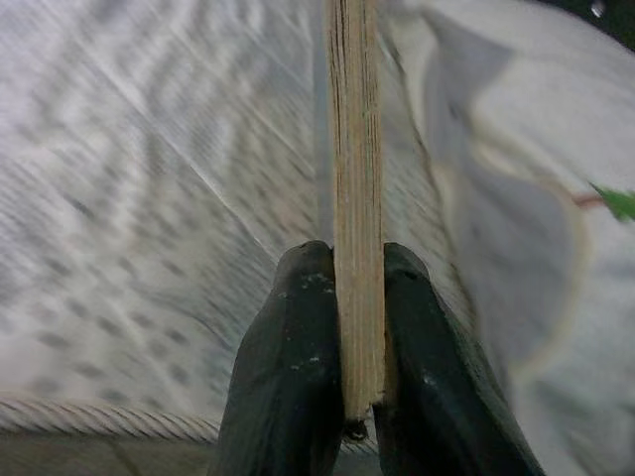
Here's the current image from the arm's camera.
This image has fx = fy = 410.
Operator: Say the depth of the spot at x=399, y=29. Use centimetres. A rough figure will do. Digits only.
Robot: 57
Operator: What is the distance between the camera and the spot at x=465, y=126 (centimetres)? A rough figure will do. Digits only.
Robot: 39
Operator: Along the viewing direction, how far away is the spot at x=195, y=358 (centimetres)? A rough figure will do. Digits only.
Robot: 20
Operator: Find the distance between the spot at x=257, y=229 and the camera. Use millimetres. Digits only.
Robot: 273
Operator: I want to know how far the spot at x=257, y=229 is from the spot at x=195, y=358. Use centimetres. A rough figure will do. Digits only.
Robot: 10
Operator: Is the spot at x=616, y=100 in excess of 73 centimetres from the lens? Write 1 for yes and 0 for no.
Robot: 0
